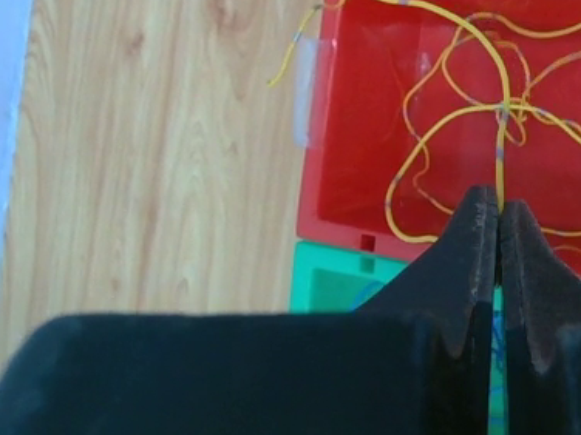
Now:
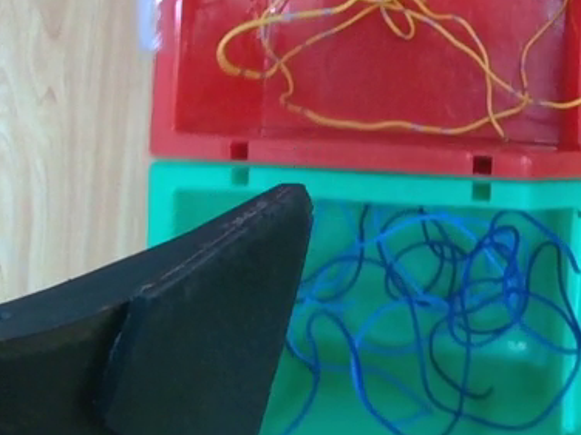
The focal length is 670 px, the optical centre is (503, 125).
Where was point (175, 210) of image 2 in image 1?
[313, 284]
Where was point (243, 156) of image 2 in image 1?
[370, 248]
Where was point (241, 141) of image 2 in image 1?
[370, 234]
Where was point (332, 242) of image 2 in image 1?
hidden
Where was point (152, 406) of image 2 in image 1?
on the gripper
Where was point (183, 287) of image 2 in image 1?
on the gripper
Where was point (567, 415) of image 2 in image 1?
out of view
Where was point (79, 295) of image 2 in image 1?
on the gripper
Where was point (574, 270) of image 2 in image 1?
out of view
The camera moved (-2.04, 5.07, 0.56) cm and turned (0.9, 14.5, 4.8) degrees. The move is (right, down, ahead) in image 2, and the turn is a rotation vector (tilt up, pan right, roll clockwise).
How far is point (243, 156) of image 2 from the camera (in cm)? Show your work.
In image 1: (370, 248)
Lens distortion: small
With the camera's turn undone = (370, 248) rotated by (-0.9, -14.5, -4.8) degrees = (192, 289)
Parallax in y = 289 - 156 = 133 px
Pixels from centre = 289 - 125 = 164 px
Depth = (focal length * move down - pixels from centre * move ahead) / parallax = (670 * 5.07 - 164 * 0.56) / 133 = (3396.9 - 91.84) / 133 = 3305.06 / 133 = 24.9 cm
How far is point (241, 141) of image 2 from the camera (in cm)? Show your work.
In image 1: (370, 234)
Lens distortion: small
With the camera's turn undone = (370, 234) rotated by (-0.9, -14.5, -4.8) degrees = (191, 274)
Parallax in y = 274 - 141 = 133 px
Pixels from centre = 274 - 125 = 149 px
Depth = (focal length * move down - pixels from centre * move ahead) / parallax = (670 * 5.07 - 149 * 0.56) / 133 = (3396.9 - 83.44) / 133 = 3313.46 / 133 = 24.9 cm
